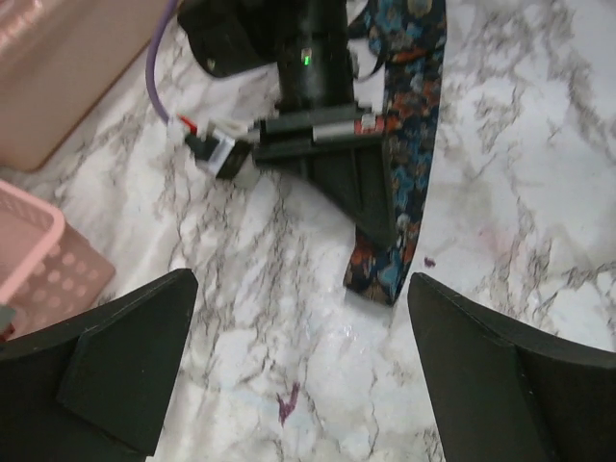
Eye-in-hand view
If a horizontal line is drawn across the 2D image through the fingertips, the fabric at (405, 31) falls above it.
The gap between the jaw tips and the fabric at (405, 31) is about 34.7 centimeters.
